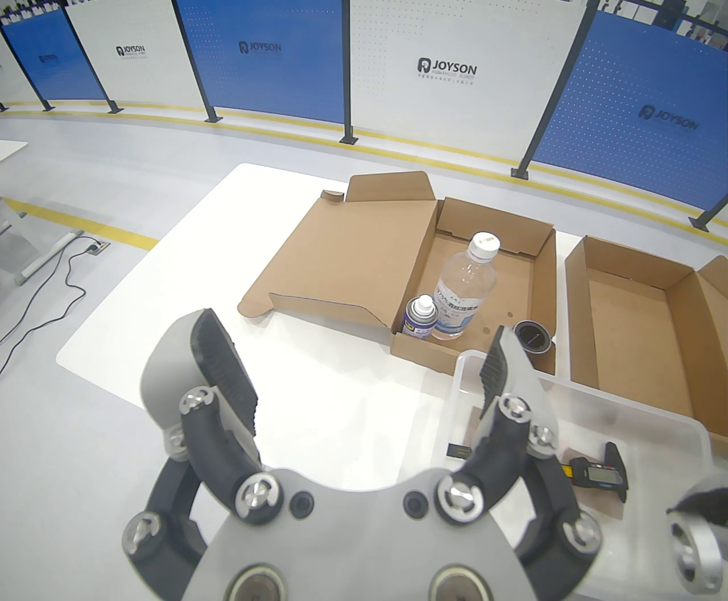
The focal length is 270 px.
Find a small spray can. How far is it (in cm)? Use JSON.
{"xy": [421, 312], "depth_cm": 33.9}
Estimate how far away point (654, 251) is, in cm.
167.2
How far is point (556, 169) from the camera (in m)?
2.048
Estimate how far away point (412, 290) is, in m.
0.451
